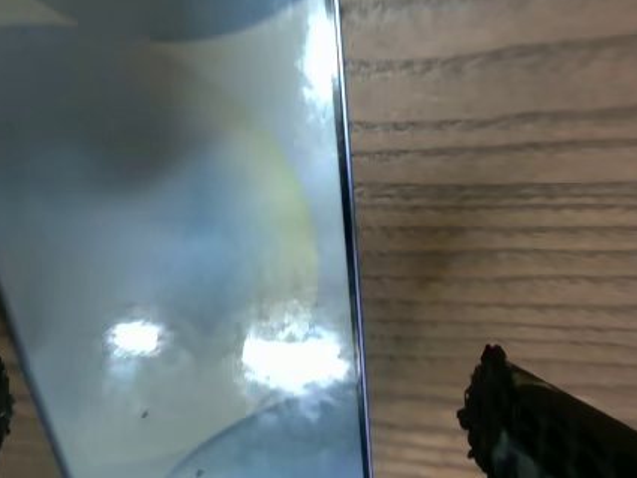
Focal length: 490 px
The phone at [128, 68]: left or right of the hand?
left
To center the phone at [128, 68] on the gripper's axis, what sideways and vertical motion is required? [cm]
left 2.0 / up 5.7
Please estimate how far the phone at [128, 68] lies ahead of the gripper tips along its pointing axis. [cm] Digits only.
1.9
